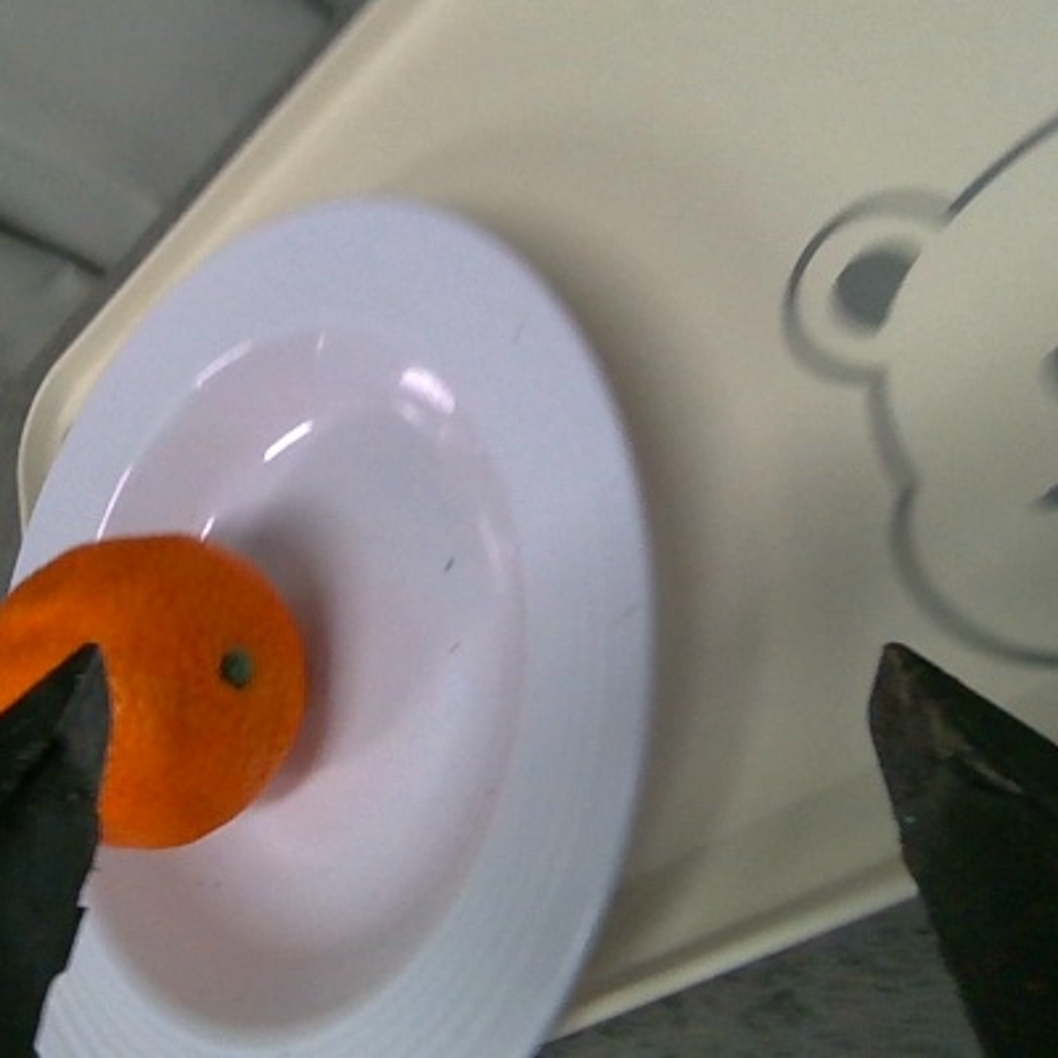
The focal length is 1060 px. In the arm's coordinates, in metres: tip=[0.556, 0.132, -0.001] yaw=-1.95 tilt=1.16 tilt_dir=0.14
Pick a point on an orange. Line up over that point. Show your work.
Orange: pixel (197, 633)
Spot straight below the gripper: (912, 754)
Error right in the picture ≈ -0.125 m
Error up in the picture ≈ 0.031 m
Picture right, in the arm's axes = (cos(yaw), sin(yaw)) = (cos(-1.95), sin(-1.95)) = (-0.370, -0.929)
Picture up, in the arm's axes = (-sin(yaw), cos(yaw)) = (0.929, -0.370)
Move = error right × picture right + error up × picture up = -0.125 × (-0.370, -0.929) + 0.031 × (0.929, -0.370) = (0.075, 0.105) m
Target = tip + move = (0.556, 0.132) + (0.075, 0.105) = (0.631, 0.237) m
Length of the move = √(0.075² + 0.105²) = 0.129 m
Lined up before moving (within 0.02 m)? 0.129 ≥ 0.02, so no
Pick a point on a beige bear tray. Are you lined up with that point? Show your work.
Beige bear tray: pixel (831, 85)
Spot straight below the gripper: (912, 754)
Error right in the picture ≈ 0.008 m (measured in the arm's xy plane; from this camera angle, the point appears left of the landing spot)
Error up in the picture ≈ 0.123 m
Picture right, in the arm's axes = (cos(yaw), sin(yaw)) = (cos(-1.95), sin(-1.95)) = (-0.370, -0.929)
Picture up, in the arm's axes = (-sin(yaw), cos(yaw)) = (0.929, -0.370)
Move = error right × picture right + error up × picture up = 0.008 × (-0.370, -0.929) + 0.123 × (0.929, -0.370) = (0.111, -0.053) m
Target = tip + move = (0.556, 0.132) + (0.111, -0.053) = (0.667, 0.079) m
Length of the move = √(0.111² + (-0.053)²) = 0.123 m
Lined up (within 0.02 m)? 0.123 ≥ 0.02, so no
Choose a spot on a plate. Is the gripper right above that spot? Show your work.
Plate: pixel (361, 403)
Spot straight below the gripper: (912, 754)
Error right in the picture ≈ -0.122 m
Error up in the picture ≈ 0.097 m
Picture right, in the arm's axes = (cos(yaw), sin(yaw)) = (cos(-1.95), sin(-1.95)) = (-0.370, -0.929)
Picture up, in the arm's axes = (-sin(yaw), cos(yaw)) = (0.929, -0.370)
Move = error right × picture right + error up × picture up = -0.122 × (-0.370, -0.929) + 0.097 × (0.929, -0.370) = (0.135, 0.077) m
Target = tip + move = (0.556, 0.132) + (0.135, 0.077) = (0.691, 0.209) m
Length of the move = √(0.135² + 0.077²) = 0.155 m
Lined up (within 0.02 m)? 0.155 ≥ 0.02, so no
